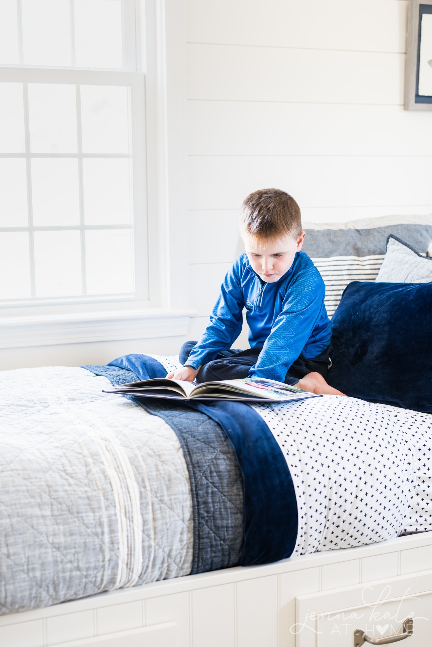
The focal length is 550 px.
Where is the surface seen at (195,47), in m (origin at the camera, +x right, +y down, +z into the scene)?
(-0.08, -1.04, 2.06)

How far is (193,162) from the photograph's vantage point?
2.12 m

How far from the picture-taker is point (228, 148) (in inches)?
84.7

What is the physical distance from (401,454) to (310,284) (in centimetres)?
56

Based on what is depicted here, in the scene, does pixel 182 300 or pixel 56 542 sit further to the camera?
pixel 182 300

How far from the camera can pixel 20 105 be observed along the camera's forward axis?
79.7 inches

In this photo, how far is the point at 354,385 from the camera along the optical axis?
1476 mm

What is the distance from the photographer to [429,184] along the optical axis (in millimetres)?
2402

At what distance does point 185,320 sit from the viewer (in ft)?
7.11

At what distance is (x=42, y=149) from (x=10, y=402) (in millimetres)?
1132

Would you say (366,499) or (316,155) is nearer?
(366,499)

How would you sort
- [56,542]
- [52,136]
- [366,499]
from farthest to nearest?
[52,136], [366,499], [56,542]

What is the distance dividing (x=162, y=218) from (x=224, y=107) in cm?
49

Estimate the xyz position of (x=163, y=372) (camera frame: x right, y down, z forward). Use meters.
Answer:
(-0.16, 0.15, 1.66)

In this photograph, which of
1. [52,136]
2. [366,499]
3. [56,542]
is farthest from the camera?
[52,136]

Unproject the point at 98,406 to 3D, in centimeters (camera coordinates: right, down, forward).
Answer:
(-27, 19, 127)

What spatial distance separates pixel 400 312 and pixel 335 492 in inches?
23.2

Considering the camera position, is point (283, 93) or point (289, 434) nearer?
point (289, 434)

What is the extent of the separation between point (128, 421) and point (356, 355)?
27.7 inches

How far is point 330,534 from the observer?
106 centimetres

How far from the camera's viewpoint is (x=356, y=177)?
2320 millimetres

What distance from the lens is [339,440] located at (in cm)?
110

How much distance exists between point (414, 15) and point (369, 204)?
0.77 m
